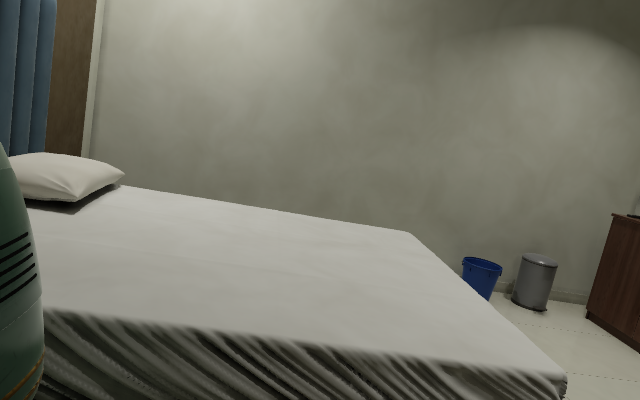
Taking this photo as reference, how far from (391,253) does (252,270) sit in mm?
749

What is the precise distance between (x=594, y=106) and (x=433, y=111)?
1230 millimetres

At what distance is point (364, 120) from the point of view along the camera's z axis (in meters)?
3.332

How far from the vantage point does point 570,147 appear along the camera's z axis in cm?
352.1

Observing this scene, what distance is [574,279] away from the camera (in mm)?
3734

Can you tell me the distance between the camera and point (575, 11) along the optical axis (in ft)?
10.931

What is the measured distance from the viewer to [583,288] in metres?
3.757

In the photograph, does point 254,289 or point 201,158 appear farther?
point 201,158

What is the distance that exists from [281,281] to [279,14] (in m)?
2.269

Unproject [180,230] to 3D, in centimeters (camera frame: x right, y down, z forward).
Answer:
(-53.1, 11.6, 177.9)

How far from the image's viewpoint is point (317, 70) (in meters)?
3.235

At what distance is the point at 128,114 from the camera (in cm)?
316.9

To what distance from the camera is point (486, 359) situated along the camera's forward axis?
3.871 ft

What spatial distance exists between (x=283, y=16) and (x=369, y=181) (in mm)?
1285

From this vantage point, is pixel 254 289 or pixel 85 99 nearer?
pixel 254 289

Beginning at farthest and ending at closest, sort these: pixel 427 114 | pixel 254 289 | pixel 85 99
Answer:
pixel 427 114, pixel 85 99, pixel 254 289

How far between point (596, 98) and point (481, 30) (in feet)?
3.376

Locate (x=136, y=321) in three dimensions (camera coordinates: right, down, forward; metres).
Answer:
(-0.409, 0.271, 1.042)

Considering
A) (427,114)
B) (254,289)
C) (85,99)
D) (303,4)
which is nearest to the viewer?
(254,289)

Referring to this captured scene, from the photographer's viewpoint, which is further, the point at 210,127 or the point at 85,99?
the point at 210,127

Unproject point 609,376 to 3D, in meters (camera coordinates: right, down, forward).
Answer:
(1.568, 0.956, 2.534)

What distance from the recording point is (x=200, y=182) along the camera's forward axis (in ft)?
10.834

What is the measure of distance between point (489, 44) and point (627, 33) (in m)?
1.041
